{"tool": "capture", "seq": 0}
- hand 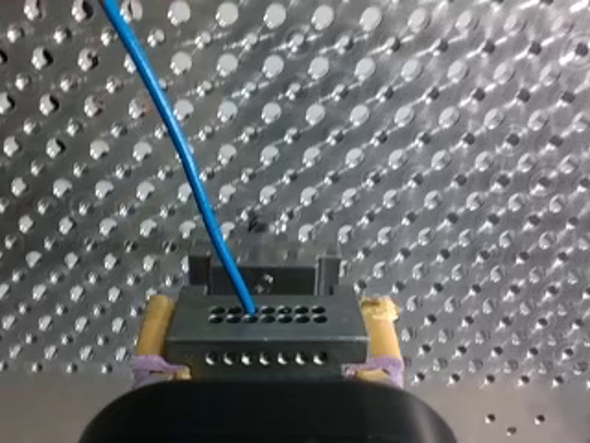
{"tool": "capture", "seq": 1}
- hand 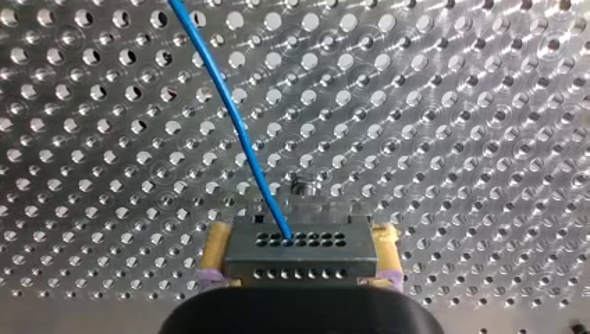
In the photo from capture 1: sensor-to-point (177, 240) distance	0.285 m
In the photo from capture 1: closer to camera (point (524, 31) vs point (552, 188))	point (524, 31)
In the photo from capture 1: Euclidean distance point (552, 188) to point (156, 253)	0.263 m
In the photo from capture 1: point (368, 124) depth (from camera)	0.247 m
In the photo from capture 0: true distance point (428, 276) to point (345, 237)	0.049 m
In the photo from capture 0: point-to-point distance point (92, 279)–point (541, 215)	0.230 m
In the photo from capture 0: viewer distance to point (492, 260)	0.292 m
